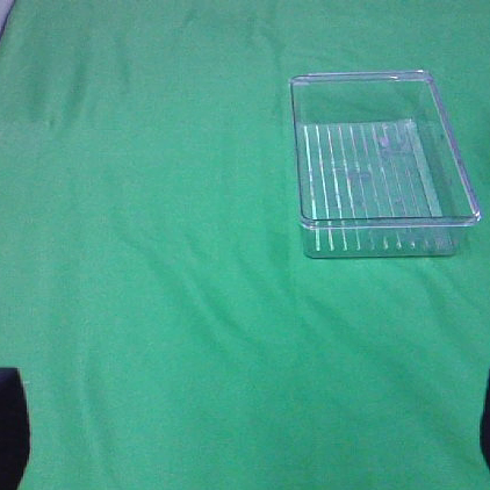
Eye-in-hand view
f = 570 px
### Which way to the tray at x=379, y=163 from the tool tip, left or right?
right

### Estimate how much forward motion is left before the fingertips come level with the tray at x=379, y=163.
425 millimetres

